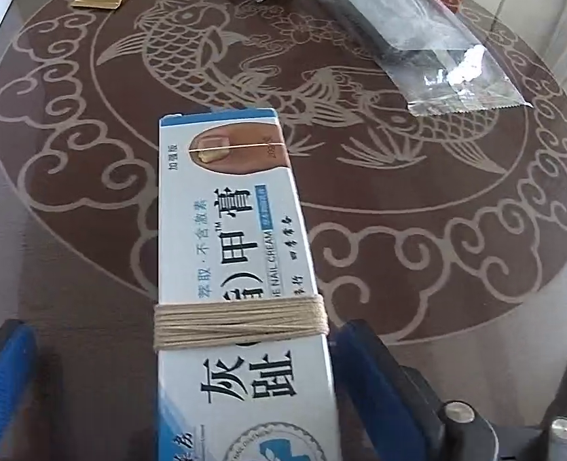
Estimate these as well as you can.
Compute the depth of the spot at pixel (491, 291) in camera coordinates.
5.9 inches

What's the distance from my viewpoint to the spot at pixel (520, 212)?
6.8 inches

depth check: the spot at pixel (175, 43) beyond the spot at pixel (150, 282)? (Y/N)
Y

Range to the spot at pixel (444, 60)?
8.3 inches

